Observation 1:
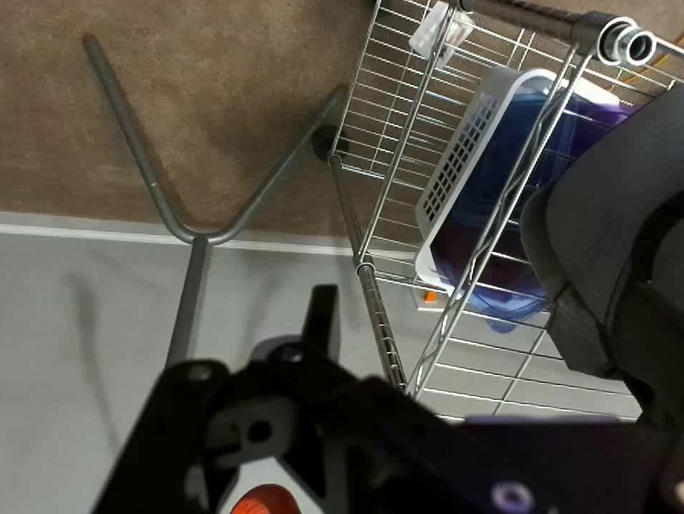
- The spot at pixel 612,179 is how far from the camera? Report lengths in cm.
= 34.7
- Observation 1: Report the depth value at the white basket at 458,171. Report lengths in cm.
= 61.2
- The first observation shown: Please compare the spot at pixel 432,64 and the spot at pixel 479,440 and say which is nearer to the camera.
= spot at pixel 479,440
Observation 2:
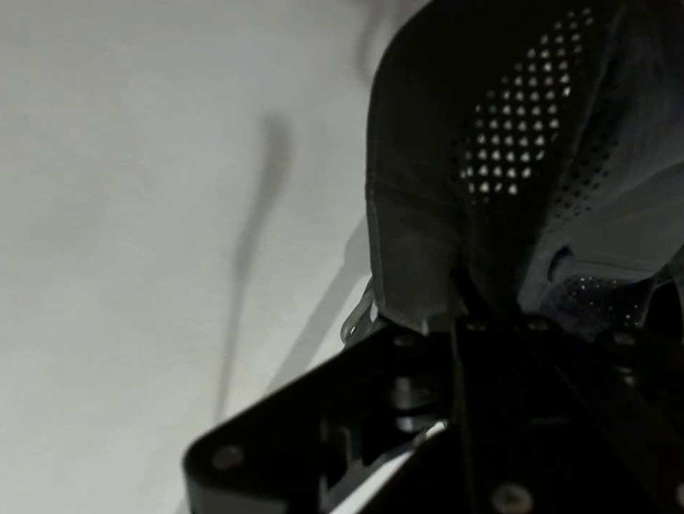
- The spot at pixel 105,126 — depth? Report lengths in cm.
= 64.6
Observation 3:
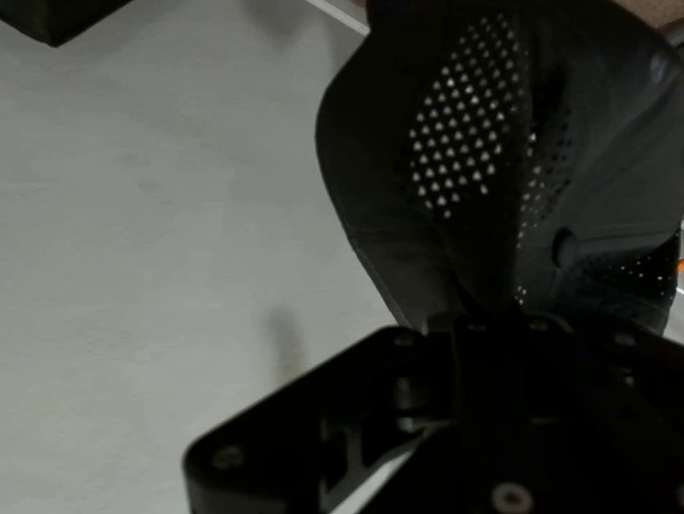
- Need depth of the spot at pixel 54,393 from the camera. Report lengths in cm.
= 57.2
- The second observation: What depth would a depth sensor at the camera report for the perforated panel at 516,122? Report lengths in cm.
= 13.8
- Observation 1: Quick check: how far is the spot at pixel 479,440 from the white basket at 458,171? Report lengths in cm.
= 56.0
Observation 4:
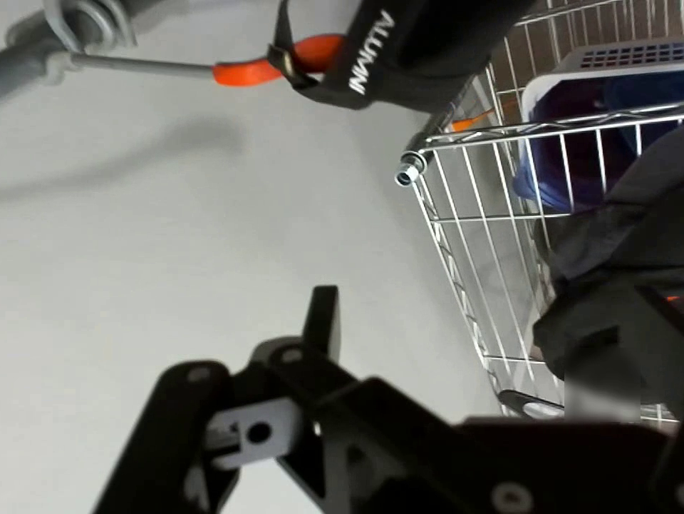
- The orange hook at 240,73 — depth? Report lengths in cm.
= 33.6
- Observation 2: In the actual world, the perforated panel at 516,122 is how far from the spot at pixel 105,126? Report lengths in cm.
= 61.5
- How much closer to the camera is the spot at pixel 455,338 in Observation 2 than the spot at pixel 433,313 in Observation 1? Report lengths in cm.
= 112.3
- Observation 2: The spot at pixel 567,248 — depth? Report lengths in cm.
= 15.2
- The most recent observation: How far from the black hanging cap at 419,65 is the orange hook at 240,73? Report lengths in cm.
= 11.8
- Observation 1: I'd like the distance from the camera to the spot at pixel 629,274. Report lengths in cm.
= 35.1
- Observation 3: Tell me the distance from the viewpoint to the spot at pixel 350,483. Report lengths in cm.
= 10.7
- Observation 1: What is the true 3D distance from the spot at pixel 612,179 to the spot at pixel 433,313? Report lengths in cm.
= 91.7
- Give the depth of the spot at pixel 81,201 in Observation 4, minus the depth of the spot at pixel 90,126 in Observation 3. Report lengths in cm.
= -15.2
